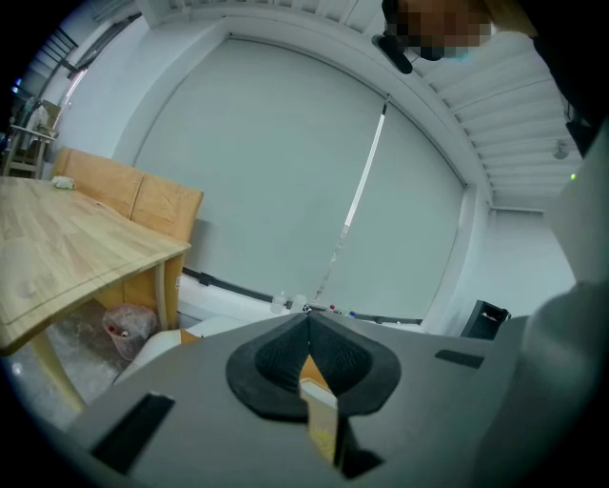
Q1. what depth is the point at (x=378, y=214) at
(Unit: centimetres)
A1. 109.4

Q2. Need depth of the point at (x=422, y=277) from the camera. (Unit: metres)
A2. 1.370

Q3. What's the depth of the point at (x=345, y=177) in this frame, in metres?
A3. 0.985

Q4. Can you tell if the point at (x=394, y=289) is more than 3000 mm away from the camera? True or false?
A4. false

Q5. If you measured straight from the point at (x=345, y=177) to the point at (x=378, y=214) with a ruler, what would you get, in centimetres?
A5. 40.5

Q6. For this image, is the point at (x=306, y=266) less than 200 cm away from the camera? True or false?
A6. true

